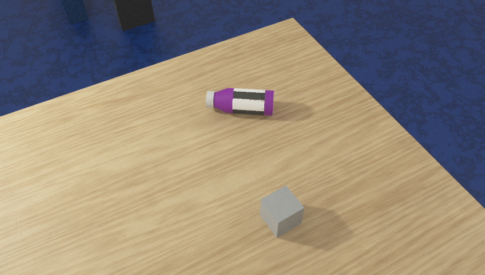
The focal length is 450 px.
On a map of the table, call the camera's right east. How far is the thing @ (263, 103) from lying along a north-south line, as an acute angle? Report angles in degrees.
about 84°
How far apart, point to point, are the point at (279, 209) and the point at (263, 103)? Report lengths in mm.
about 215mm
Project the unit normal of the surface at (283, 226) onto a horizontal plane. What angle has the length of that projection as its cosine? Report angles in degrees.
about 0°
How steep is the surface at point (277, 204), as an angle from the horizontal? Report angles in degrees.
about 0°
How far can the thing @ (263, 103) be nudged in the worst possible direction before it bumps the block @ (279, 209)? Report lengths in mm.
about 166mm
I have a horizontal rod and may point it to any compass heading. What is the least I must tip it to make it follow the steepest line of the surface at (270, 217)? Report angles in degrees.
about 89°
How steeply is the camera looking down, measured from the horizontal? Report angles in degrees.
about 50°
